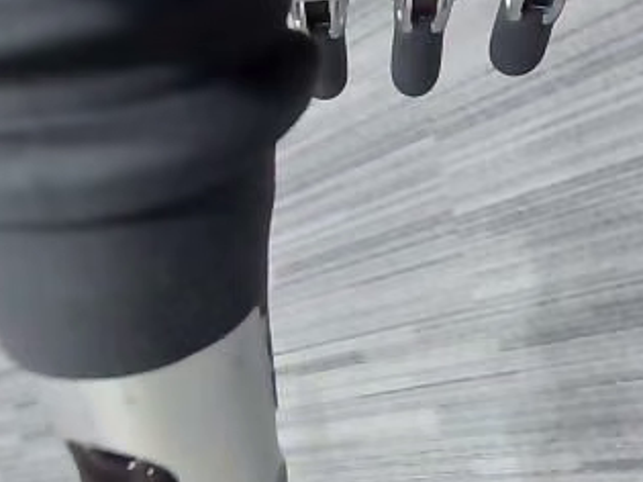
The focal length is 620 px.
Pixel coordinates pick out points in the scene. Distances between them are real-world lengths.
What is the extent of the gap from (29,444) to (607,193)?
3.894 ft

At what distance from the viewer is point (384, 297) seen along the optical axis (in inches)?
29.63

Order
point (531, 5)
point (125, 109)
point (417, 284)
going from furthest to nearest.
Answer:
point (417, 284) → point (531, 5) → point (125, 109)

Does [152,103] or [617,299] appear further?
[617,299]

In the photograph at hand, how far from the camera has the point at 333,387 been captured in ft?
2.619

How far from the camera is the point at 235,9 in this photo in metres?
0.049

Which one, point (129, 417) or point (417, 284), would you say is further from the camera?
point (417, 284)

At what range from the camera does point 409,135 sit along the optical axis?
735 millimetres

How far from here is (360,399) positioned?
2.530 ft

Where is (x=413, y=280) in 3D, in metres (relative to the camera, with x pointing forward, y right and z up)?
(0.727, 0.108, -0.045)

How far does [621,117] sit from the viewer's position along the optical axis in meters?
0.584

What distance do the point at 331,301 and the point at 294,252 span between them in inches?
3.61

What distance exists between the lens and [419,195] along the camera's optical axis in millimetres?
725

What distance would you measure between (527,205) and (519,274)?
0.074m

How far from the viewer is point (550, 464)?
0.625 metres

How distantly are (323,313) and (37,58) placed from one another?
0.776 metres

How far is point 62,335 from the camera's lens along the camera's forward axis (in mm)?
58

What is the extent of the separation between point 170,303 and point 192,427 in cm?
1.6

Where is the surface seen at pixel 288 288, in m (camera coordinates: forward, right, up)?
(0.853, -0.045, -0.064)

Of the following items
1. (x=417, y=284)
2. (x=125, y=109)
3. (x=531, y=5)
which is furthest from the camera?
(x=417, y=284)

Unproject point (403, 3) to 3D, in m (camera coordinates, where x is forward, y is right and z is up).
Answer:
(0.155, 0.021, 0.062)

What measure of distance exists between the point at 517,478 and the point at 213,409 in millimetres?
656

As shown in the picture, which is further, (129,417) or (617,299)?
(617,299)
